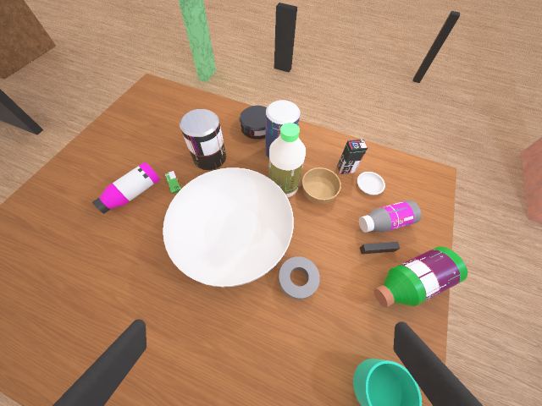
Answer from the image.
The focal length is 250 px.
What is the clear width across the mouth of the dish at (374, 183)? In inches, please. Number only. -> 2.0
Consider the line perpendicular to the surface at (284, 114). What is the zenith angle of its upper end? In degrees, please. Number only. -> 0
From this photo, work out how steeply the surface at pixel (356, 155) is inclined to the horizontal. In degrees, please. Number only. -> 90
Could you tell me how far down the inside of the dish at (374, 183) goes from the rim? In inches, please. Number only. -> 0.3
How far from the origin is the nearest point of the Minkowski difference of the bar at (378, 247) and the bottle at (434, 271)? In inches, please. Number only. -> 1.0
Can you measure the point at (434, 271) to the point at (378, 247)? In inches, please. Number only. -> 3.5
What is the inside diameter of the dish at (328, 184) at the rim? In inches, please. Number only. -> 2.9
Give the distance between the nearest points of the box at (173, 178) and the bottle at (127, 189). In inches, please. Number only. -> 0.5
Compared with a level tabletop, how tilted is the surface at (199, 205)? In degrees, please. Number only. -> 28
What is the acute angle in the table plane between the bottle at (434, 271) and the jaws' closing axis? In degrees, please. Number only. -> 23
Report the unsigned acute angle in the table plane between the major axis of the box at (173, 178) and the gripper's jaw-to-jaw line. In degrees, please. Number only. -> 63
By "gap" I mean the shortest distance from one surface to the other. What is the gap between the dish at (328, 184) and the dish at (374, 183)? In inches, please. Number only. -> 1.8
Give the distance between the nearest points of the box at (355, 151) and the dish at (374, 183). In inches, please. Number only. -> 0.5
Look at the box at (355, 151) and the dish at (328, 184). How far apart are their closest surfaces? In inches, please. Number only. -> 1.0
